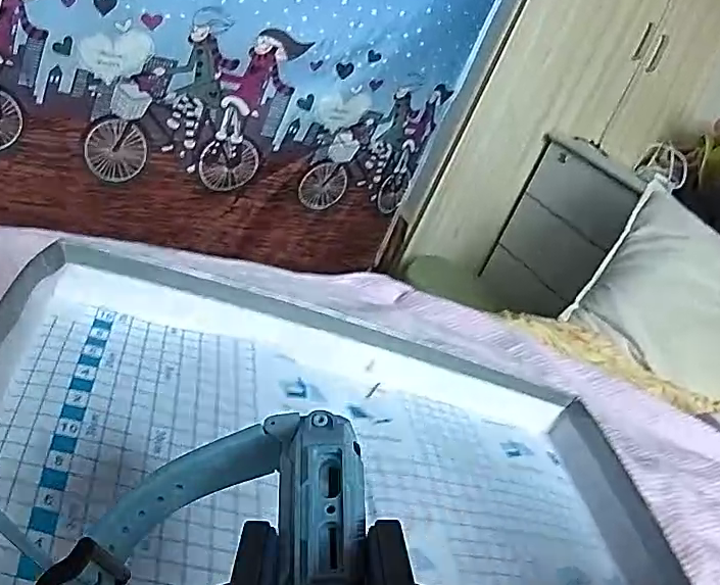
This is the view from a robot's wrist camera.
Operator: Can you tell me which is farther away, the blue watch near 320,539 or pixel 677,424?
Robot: pixel 677,424
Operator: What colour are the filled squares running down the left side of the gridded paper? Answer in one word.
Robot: Blue
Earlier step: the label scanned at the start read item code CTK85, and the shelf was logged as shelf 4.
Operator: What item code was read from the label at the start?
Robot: CTK85
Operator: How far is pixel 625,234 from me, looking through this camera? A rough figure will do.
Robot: 921 mm
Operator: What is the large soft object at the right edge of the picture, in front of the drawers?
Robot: A pillow
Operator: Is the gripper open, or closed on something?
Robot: The gripper is closed on a watch.
